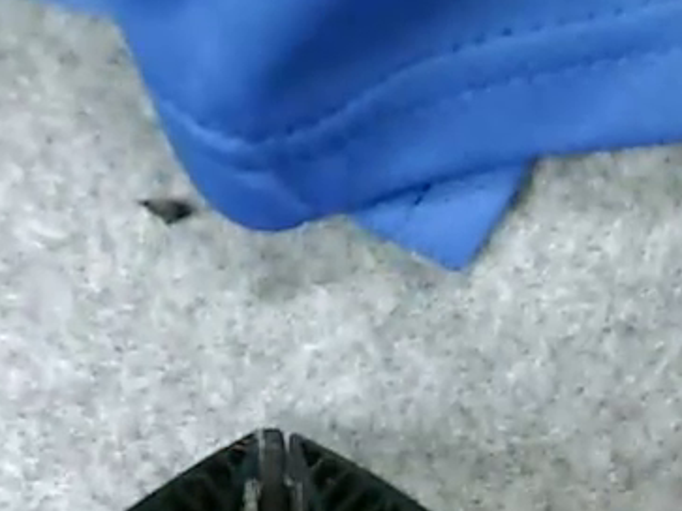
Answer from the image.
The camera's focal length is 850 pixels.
how far away is the blue shirt at <491, 29> from the camera in this shot
9.4 cm

how far away is the spot at <478, 85> from the camera in this shot
9.7 cm

how far away is the spot at <367, 201> from the camera in this shot
10.2 cm

